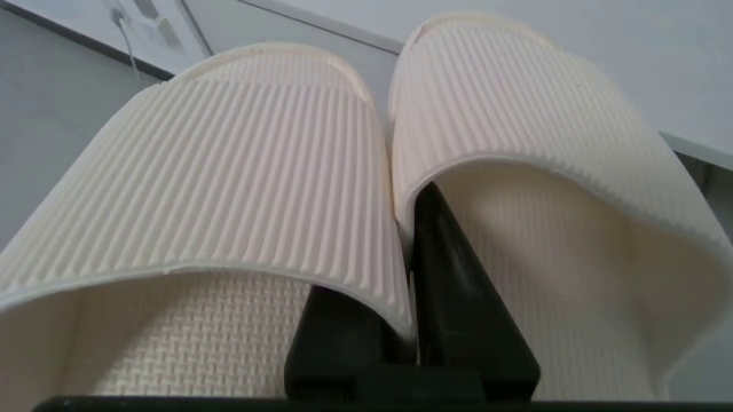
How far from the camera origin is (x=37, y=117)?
1.422 meters

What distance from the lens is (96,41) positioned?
1.217 m

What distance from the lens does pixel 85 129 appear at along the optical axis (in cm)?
136.2

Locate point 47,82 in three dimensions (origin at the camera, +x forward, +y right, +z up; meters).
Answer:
(1.438, -1.210, 0.464)

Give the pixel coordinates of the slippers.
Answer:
[253,149]

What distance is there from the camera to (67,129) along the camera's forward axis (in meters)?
1.387

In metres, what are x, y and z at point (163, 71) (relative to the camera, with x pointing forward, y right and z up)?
(1.097, -0.583, 0.388)

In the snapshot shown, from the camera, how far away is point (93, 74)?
1424mm

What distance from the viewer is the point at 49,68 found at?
4.769ft

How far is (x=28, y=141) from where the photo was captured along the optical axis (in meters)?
1.387

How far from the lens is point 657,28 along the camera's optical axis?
0.284 metres
